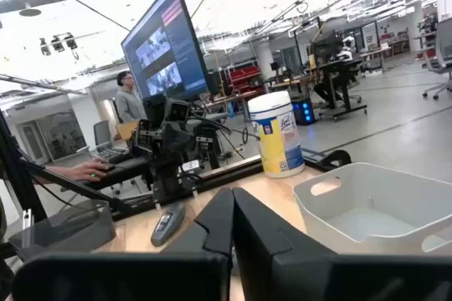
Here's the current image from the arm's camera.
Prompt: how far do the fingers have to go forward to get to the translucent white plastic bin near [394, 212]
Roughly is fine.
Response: About 25 cm.

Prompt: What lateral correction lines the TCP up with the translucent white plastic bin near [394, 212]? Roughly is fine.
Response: 27 cm right to line up with the translucent white plastic bin near [394, 212].

